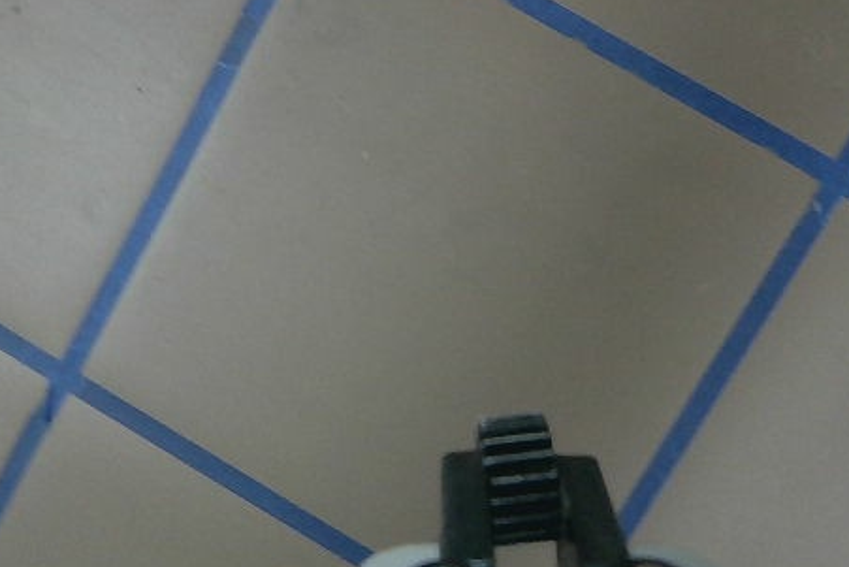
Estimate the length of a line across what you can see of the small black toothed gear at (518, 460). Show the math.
Physical size ≈ 2.2 cm
Edge pixels: (514, 415), (527, 540)
Apparent size = √((527 - 514)² + (540 - 415)²) = 126 px
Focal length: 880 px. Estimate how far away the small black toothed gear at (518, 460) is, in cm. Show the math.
Depth = focal length × physical size / apparent size = 880 × 2.2 / 126 = 15.4 cm
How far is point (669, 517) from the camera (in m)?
0.367
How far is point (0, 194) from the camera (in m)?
0.387
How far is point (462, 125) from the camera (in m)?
0.364
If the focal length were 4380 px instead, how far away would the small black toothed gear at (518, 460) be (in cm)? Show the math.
Depth = focal length × physical size / apparent size = 4380 × 2.2 / 126 = 76.5 cm
